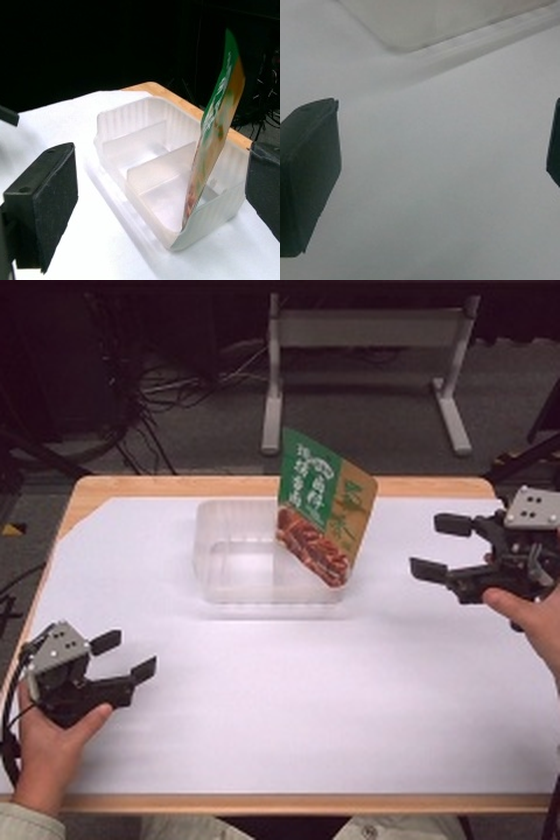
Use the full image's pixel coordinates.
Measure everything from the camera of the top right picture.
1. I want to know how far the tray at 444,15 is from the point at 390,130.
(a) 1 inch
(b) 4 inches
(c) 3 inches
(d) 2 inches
b
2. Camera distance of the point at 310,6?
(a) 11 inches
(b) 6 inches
a
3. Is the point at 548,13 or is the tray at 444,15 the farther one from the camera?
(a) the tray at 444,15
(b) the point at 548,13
b
